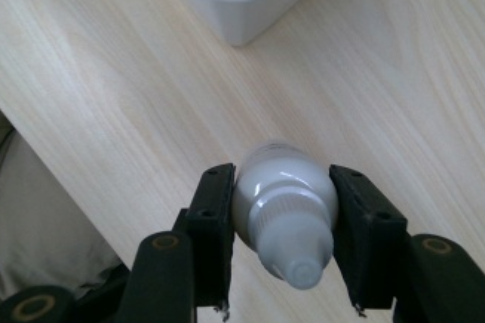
From the image, the width of the white lid @ (x=291, y=234) is estimated at 0.8in.
